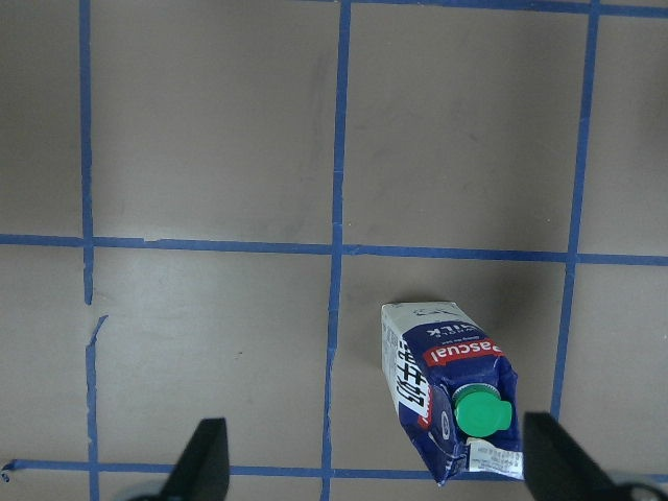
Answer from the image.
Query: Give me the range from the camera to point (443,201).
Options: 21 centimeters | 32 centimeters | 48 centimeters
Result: 48 centimeters
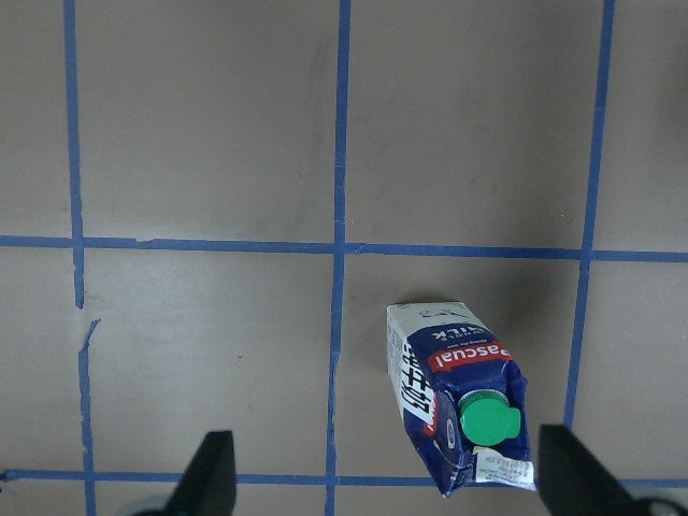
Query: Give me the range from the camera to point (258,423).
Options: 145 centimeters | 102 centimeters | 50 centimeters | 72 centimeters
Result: 50 centimeters
